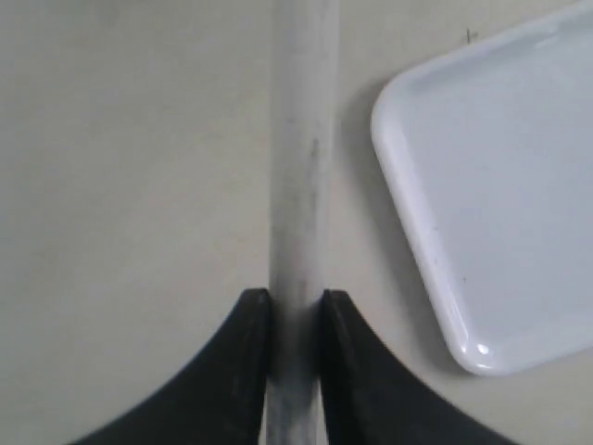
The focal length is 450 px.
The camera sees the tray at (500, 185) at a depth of 10 in.
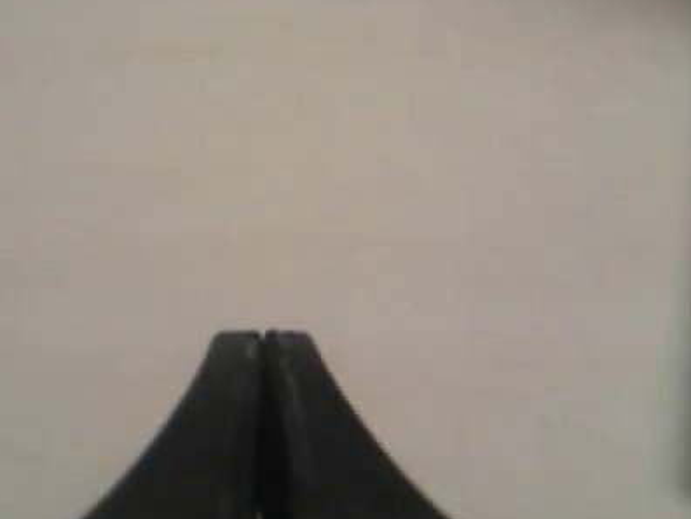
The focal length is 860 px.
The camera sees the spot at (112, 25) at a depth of 13 in.
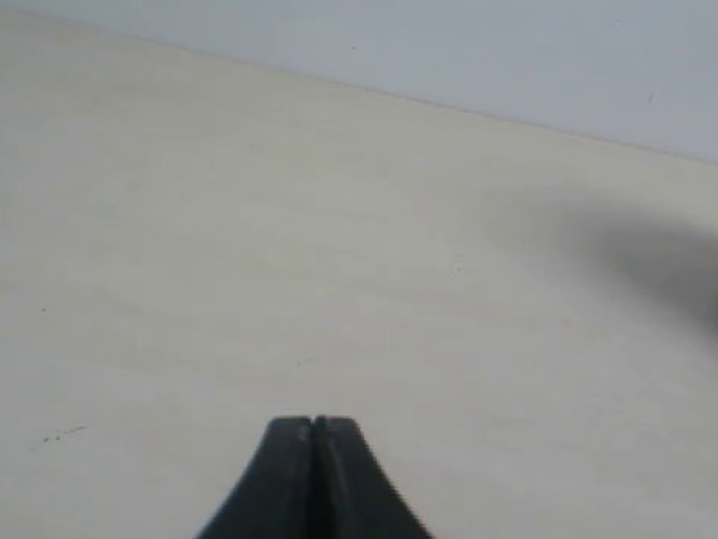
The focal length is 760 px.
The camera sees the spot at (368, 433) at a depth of 14 in.
